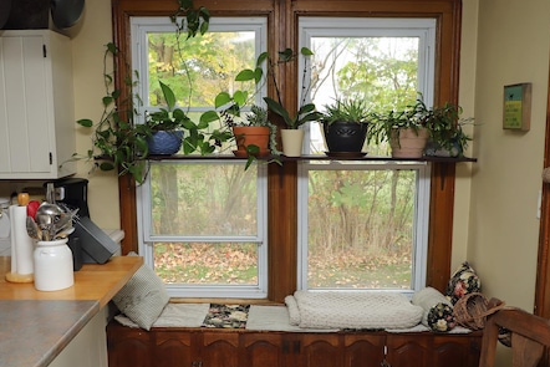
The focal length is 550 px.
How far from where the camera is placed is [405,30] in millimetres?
3493

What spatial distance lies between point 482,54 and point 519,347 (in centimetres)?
181

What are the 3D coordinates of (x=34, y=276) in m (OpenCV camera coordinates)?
(-0.86, 0.33, 1.97)

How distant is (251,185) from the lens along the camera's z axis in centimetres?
359

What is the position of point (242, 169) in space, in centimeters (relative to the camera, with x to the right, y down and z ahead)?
(-21, -9, 359)

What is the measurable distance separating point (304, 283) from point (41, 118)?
74.7 inches

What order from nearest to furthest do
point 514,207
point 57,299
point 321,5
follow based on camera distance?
point 57,299 < point 514,207 < point 321,5

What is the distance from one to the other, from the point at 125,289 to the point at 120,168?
2.58 feet

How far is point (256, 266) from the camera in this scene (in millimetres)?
3647

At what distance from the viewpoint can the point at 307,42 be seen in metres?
3.50

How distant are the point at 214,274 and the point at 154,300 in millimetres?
522

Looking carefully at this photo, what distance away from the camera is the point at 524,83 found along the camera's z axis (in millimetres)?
2717

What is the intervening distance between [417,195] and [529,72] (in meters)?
1.11

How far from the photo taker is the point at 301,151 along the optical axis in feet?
11.5

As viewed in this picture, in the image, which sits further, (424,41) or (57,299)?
(424,41)

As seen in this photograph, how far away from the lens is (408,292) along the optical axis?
143 inches

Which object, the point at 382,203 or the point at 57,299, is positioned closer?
the point at 57,299

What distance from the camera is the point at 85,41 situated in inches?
136

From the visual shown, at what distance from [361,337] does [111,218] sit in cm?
174

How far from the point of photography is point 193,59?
349 cm

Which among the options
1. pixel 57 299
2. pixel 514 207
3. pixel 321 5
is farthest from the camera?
pixel 321 5

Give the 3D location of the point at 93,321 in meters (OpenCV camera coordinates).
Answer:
(-0.95, 0.73, 2.88)
